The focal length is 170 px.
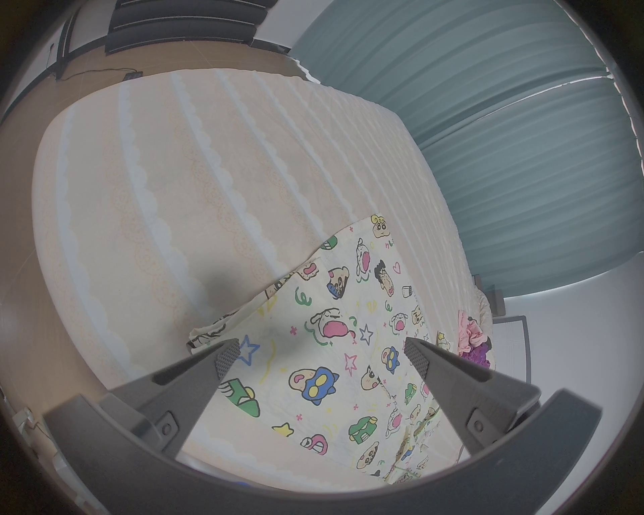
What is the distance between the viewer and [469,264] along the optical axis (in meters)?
1.433

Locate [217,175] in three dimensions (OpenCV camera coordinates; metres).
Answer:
(-0.105, -0.083, 0.151)

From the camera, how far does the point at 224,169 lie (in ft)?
0.514

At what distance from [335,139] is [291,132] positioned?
11.1 centimetres

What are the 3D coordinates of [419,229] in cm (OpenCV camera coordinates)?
(28.3, -8.0, 46.0)

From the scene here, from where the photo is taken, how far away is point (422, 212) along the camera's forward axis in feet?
1.764

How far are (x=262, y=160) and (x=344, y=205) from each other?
13.7 cm

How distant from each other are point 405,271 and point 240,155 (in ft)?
1.082

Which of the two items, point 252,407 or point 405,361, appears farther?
point 405,361

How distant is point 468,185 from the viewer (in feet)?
3.530

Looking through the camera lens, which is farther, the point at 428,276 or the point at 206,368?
the point at 428,276

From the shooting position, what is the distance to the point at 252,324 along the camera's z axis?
0.122 meters

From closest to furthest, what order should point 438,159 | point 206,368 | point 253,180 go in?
point 206,368
point 253,180
point 438,159

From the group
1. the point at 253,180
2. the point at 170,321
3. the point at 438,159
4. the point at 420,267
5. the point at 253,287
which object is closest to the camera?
the point at 170,321

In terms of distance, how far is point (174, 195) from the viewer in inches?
4.74

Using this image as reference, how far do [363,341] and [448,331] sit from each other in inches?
18.56

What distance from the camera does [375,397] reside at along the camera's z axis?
0.190m

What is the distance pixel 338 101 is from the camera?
38.6cm

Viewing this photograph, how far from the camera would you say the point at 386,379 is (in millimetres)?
232

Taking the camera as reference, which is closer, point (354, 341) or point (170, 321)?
point (170, 321)

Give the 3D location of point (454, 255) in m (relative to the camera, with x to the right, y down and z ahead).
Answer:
(0.673, -0.010, 0.747)

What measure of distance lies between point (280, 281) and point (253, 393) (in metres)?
0.101

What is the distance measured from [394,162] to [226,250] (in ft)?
1.849
